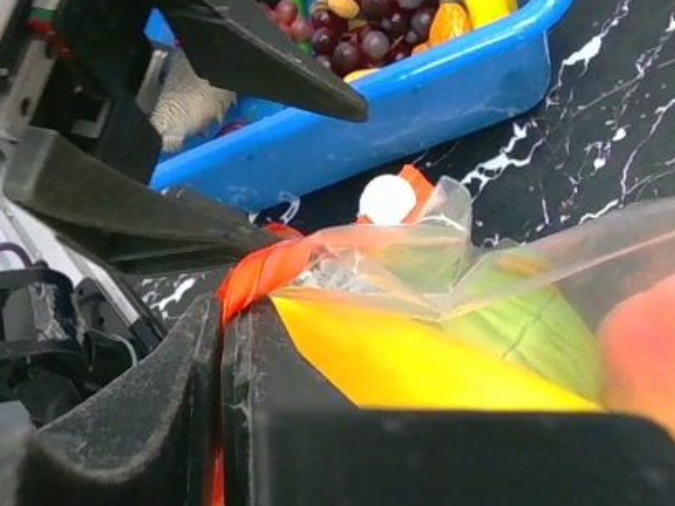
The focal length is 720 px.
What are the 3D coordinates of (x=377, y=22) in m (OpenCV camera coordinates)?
(0.027, -0.164, 0.510)

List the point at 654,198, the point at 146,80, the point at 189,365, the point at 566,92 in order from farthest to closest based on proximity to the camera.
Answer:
1. the point at 566,92
2. the point at 654,198
3. the point at 146,80
4. the point at 189,365

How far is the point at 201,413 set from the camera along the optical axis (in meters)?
0.107

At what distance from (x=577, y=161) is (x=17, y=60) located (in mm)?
364

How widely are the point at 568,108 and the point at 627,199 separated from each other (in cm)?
7.6

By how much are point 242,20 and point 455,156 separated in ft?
0.925

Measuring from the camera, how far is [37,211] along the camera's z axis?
0.196 meters

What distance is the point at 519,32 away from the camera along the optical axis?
0.375 metres

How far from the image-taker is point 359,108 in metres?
0.286

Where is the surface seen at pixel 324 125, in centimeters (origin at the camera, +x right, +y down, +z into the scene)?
(-0.9, -7.5, 42.1)

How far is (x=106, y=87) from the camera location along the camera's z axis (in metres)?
0.232

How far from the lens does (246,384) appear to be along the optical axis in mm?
95

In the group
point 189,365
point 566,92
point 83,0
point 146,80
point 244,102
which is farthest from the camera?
point 244,102

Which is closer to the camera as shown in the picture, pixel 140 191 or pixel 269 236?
pixel 140 191

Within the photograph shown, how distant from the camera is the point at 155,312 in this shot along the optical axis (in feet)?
1.870

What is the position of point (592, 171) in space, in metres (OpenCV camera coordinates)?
(0.157, -0.051, 0.464)

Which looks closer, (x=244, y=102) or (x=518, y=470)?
(x=518, y=470)

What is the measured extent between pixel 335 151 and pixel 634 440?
0.449 metres

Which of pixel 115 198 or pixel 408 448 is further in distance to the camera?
pixel 115 198

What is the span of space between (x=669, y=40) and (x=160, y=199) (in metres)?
0.380

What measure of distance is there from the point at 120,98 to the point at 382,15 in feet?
0.971

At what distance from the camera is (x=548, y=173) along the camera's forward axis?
1.560ft

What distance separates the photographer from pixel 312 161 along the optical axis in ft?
1.592
